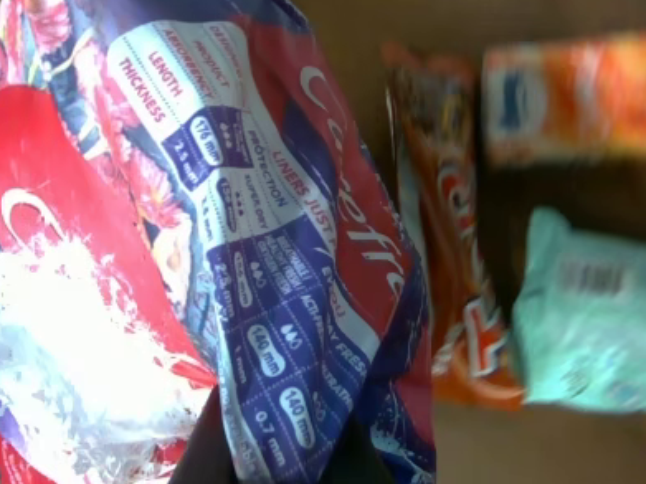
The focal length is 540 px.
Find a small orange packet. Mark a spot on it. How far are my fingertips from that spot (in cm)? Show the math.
Where the fingertips would meet: at (263, 427), depth ~ 9.5 cm
Small orange packet: at (428, 81), depth ~ 27.9 cm
Forward = object depth - fingertip depth = 27.9 - 9.5 = 18.4 cm
Right of the fingertips ~ 8.6 cm
Down from the fingertips ~ -11.2 cm
Distance = sqrt(forward**2 + right**2 + down**2) = sqrt(18.4**2 + 8.6**2 + (-11.2)**2) = 23.2 cm
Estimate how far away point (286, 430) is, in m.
0.066
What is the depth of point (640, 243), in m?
0.239
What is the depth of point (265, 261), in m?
0.074
